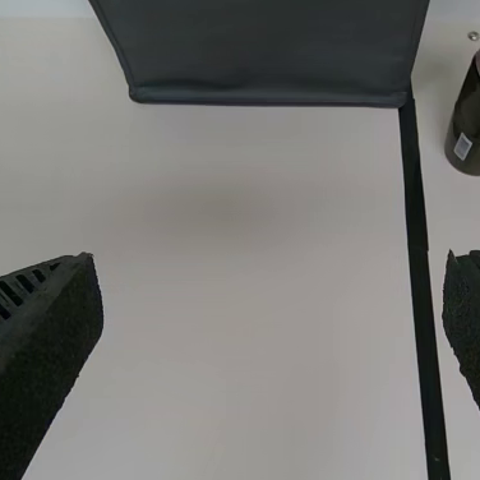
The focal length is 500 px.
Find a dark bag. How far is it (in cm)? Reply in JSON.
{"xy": [266, 17], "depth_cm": 44.6}
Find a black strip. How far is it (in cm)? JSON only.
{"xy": [411, 157], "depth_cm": 51.8}
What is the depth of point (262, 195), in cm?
49.8
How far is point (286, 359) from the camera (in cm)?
43.1
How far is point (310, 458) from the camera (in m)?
0.40
